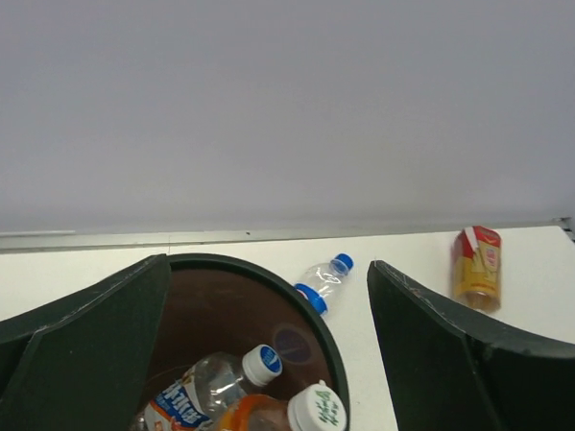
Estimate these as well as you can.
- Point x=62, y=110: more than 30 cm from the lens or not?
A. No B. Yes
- B. Yes
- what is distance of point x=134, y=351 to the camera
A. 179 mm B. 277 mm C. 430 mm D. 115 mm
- D. 115 mm
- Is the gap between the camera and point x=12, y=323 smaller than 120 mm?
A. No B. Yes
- B. Yes
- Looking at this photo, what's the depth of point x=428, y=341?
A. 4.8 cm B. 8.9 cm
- B. 8.9 cm
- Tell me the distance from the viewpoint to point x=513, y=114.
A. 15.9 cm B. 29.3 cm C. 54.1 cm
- C. 54.1 cm
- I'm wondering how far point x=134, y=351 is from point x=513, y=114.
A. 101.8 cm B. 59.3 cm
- B. 59.3 cm
